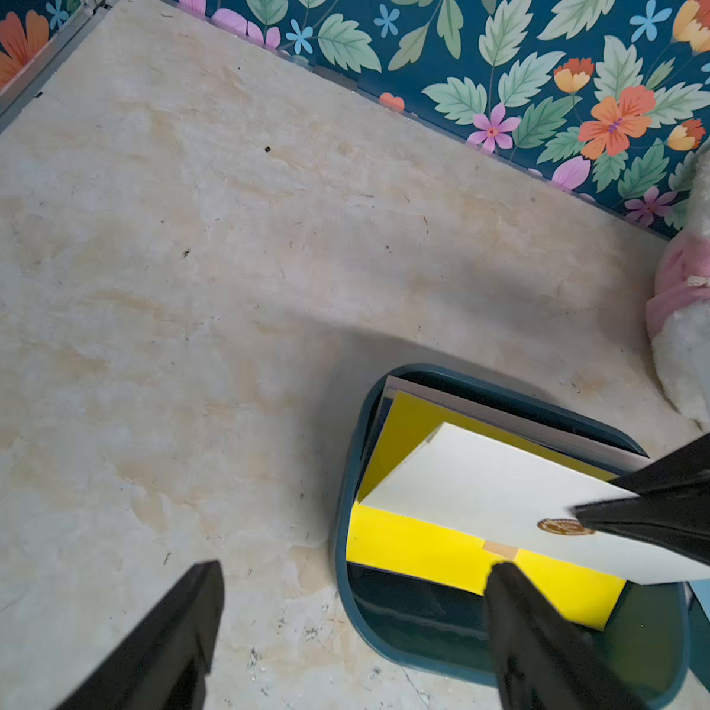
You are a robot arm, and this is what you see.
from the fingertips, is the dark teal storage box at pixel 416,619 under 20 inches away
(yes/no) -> Yes.
